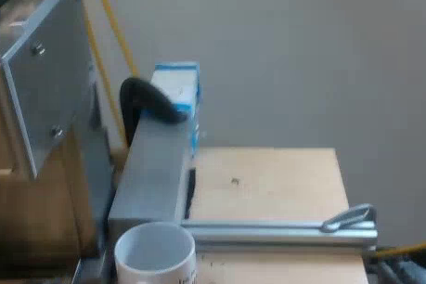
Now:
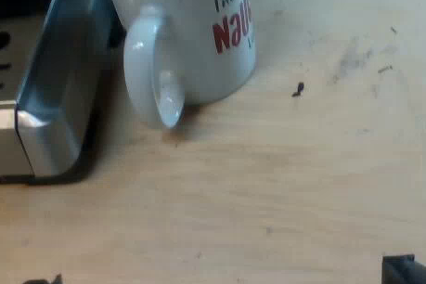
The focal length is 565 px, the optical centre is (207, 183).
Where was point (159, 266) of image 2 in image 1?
out of view
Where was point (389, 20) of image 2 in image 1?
out of view
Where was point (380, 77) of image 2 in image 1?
out of view
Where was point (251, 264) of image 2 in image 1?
out of view
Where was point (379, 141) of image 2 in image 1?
out of view
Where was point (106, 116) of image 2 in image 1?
out of view
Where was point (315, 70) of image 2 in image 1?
out of view
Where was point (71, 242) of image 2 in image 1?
out of view
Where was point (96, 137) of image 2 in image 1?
out of view
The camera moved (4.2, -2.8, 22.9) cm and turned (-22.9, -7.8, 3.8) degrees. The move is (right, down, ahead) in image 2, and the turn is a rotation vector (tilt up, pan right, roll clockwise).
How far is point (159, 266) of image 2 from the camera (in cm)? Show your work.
In image 1: out of view, so can't triangulate
Depth ~ 30.9 cm
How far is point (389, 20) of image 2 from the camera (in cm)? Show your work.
In image 1: out of view, so can't triangulate
Depth ~ 38.1 cm
